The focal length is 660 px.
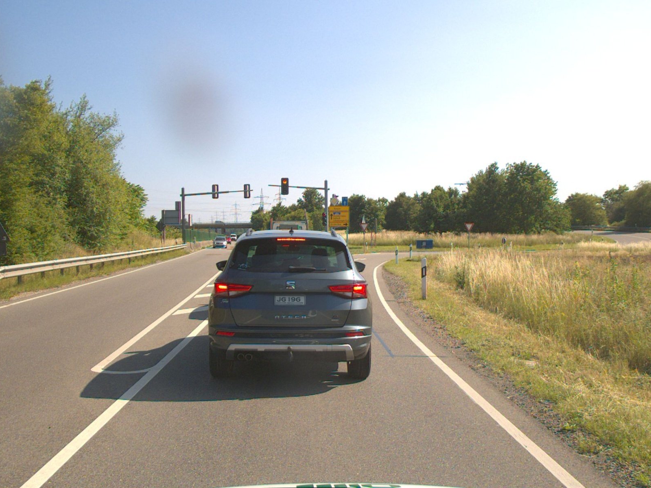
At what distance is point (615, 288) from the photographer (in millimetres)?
12564

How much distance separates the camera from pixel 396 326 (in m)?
11.7

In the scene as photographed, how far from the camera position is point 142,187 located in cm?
5752

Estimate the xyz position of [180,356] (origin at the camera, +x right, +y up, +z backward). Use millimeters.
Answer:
(-1883, -1391, -8495)

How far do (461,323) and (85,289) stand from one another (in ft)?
38.8

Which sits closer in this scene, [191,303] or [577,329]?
[577,329]

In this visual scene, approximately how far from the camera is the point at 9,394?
6421mm

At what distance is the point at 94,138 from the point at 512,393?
3404cm

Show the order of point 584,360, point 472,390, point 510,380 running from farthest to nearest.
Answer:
point 584,360 > point 510,380 > point 472,390

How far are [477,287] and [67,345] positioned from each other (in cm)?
1189

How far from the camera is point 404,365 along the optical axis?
8.03 metres

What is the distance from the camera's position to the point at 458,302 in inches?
649

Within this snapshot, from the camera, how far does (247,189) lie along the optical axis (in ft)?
224

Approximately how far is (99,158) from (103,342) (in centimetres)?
2793

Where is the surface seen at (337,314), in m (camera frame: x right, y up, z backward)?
(0.12, -0.69, -6.65)

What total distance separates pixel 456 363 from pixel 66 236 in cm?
2837

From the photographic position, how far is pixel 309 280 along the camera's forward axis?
6.65 metres

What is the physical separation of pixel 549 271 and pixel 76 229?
25.9 metres

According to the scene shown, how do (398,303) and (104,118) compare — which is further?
(104,118)

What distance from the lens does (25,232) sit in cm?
2593

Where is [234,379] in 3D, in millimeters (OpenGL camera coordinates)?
(-954, -1357, -6897)

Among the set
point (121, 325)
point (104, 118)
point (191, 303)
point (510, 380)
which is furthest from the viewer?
point (104, 118)

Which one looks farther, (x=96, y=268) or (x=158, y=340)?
(x=96, y=268)
